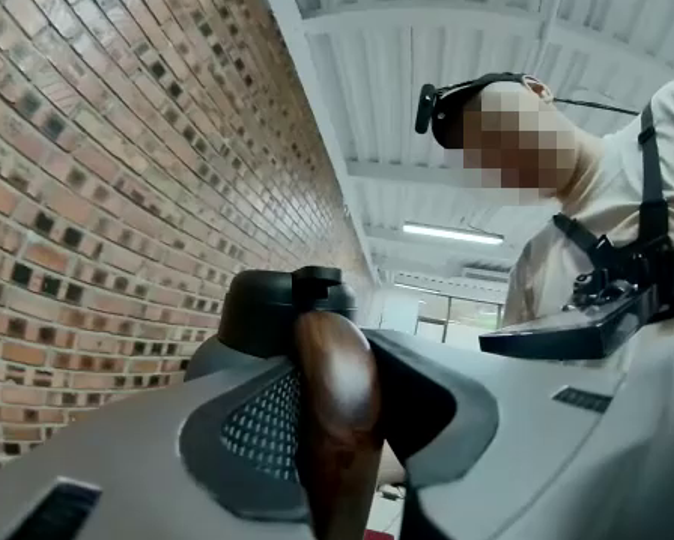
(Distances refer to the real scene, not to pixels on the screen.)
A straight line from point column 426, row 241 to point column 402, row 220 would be 66.8 cm long.
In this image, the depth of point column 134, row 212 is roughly 47.1 cm.
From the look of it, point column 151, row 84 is 36.3 cm from the camera.
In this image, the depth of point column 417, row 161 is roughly 207.0 cm.
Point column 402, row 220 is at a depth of 349.4 cm.
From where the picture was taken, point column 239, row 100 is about 67.1 cm away.
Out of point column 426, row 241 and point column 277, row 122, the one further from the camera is point column 426, row 241.
